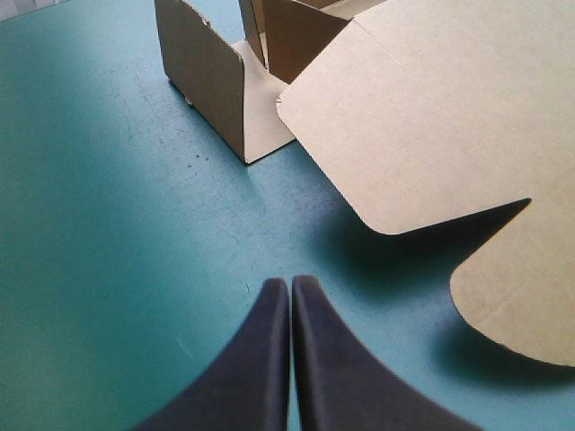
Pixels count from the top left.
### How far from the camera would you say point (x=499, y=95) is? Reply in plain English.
Seen from the camera, point (x=499, y=95) lies at a depth of 28.2 cm.

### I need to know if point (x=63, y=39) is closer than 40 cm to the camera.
No.

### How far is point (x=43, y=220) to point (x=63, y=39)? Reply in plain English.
The estimated distance from point (x=63, y=39) to point (x=43, y=220) is 31.5 cm.

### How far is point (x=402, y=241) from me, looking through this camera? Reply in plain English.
From the look of it, point (x=402, y=241) is 31.9 cm from the camera.

